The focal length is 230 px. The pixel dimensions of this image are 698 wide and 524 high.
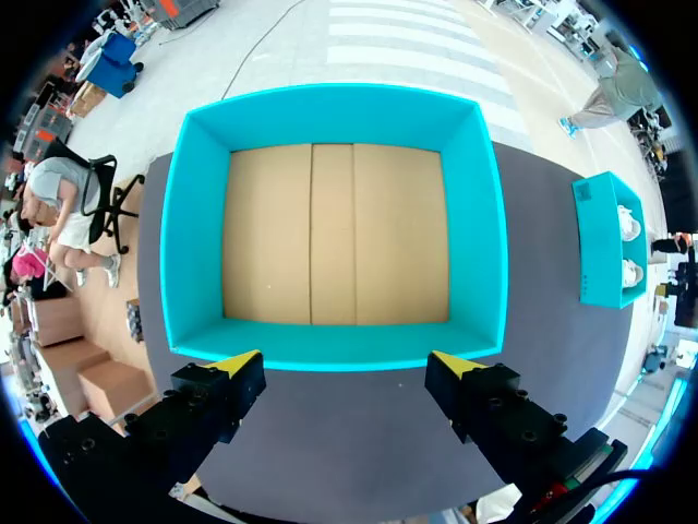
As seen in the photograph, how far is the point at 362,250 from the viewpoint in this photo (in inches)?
13.09

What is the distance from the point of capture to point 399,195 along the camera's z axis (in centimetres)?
33.2

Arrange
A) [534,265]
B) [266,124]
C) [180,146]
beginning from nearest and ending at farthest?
[180,146] → [266,124] → [534,265]

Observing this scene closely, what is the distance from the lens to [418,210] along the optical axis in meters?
0.333

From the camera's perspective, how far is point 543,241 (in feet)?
1.118

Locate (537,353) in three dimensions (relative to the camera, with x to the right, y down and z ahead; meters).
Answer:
(0.406, 0.183, 0.342)

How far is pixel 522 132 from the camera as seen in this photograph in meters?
0.389

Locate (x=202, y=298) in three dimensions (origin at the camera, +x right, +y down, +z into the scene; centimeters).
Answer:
(-19.9, 4.3, 27.1)

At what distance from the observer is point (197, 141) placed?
229 mm

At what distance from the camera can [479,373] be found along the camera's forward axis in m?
0.069

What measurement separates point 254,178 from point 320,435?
1.498ft

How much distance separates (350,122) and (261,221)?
19.5cm

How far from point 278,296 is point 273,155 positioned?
224mm

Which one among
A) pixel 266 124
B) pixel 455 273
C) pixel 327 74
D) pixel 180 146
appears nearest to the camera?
pixel 180 146

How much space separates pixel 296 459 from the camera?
337mm

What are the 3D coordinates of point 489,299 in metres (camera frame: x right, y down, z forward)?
(0.161, 0.036, 0.224)

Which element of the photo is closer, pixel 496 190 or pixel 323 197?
pixel 496 190

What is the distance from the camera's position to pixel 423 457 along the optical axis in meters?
0.340

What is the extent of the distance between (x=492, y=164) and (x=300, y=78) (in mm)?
490

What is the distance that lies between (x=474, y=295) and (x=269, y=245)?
29.3 cm

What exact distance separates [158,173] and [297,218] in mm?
344

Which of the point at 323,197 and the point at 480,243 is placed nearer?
the point at 480,243
